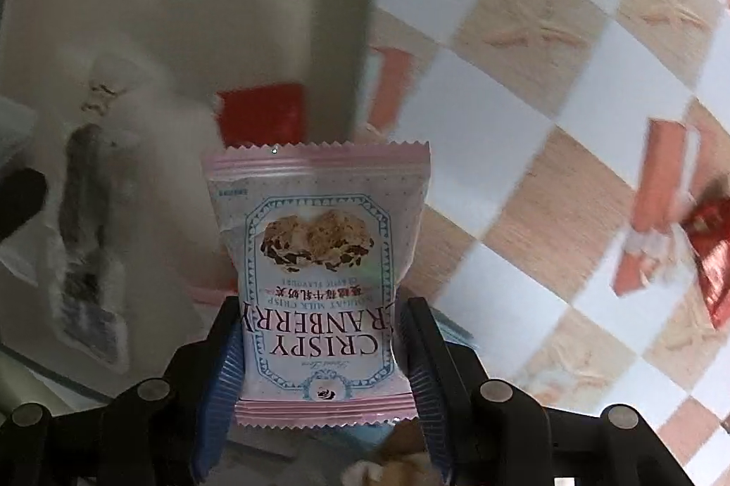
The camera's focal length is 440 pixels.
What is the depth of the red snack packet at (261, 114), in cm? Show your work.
Physical span ≈ 3.8 cm
Edges: (217, 117), (304, 112)
Apparent span = sqrt((304 - 217)^2 + (117 - 112)^2) = 87 px
Depth = focal length * physical span / apparent span = 440 * 3.8 / 87 = 19.2 cm
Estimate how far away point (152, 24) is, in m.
0.197
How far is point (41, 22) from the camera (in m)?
0.206
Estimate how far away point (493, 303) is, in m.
0.196
